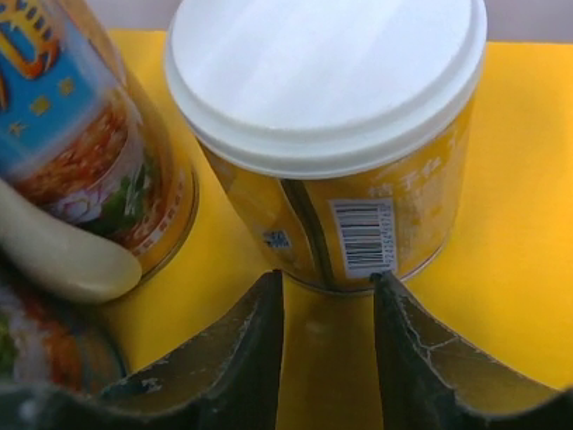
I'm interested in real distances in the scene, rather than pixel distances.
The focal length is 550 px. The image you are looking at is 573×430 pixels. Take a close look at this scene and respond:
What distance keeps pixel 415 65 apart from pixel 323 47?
0.017 meters

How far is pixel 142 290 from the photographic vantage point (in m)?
0.172

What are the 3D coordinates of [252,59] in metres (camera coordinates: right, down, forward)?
(-0.006, -0.028, 0.102)

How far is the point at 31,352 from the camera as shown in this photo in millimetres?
114

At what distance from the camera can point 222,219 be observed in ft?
0.588

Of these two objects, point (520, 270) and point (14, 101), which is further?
point (520, 270)

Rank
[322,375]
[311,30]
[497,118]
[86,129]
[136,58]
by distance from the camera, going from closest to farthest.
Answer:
[311,30], [86,129], [322,375], [497,118], [136,58]

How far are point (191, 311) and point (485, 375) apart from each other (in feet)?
0.343

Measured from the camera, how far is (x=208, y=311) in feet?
0.538

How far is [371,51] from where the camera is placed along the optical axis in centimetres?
9.8

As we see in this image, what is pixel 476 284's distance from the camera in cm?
15.1

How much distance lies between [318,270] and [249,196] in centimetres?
3.7

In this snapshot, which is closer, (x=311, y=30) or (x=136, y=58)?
(x=311, y=30)

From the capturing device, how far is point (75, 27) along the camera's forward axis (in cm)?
12.2

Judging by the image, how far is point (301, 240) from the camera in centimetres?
12.6

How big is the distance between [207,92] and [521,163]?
110 millimetres

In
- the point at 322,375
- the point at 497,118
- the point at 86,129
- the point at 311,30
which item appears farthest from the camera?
the point at 497,118

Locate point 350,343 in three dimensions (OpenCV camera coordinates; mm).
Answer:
(18, 36, 151)

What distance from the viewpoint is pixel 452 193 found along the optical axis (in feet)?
0.428

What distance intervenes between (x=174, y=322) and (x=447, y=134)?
0.330 feet

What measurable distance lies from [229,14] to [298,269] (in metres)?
0.067

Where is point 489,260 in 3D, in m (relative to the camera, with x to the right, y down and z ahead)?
(0.058, 0.013, 0.153)
